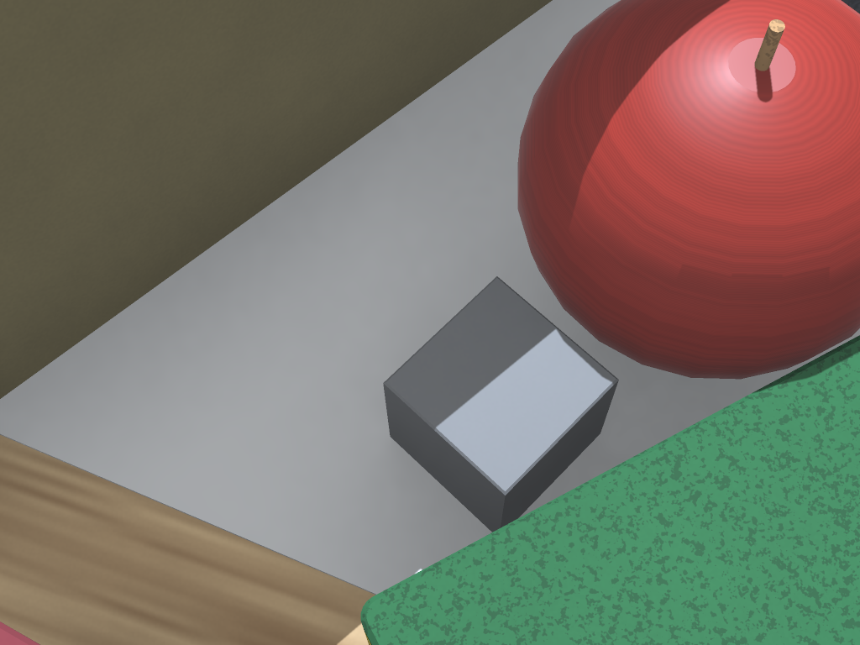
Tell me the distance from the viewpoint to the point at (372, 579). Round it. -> about 24 cm
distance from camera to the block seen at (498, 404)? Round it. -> about 22 cm
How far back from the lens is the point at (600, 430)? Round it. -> about 25 cm
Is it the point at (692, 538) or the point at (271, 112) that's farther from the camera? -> the point at (271, 112)
